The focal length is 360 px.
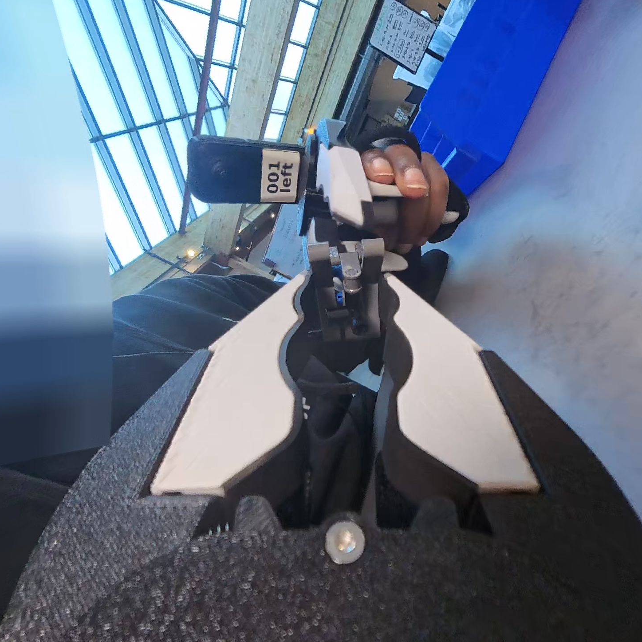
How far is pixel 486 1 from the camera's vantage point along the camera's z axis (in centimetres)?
34.0

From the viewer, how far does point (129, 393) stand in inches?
11.46

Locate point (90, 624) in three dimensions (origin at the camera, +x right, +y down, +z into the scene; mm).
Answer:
(-28, 37, 47)

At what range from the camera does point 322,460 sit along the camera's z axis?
28.0 centimetres

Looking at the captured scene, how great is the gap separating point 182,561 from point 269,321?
6.3 centimetres

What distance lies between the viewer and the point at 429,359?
0.090m

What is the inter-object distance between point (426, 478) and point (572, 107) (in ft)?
1.031

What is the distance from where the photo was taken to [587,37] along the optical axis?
0.951 ft

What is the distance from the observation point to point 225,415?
0.078 m

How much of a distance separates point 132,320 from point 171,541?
352 millimetres

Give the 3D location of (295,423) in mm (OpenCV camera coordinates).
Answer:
(-5, 21, 75)

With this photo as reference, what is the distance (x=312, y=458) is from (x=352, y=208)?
0.201 metres

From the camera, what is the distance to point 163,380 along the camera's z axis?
30.8 cm

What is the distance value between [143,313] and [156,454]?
0.339 m

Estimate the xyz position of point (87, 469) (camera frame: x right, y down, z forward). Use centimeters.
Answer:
(-4.2, 2.7, 7.0)

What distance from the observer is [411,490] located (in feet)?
0.243

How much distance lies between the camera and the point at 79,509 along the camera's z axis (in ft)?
0.208

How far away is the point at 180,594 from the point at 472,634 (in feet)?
0.121
